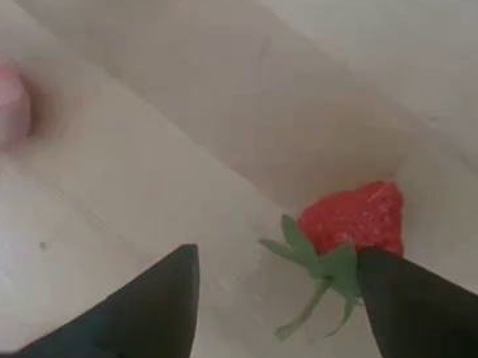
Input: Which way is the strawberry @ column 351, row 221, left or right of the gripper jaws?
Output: Right, no doubt.
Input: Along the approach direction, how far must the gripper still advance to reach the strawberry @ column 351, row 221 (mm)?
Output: 12 mm more.
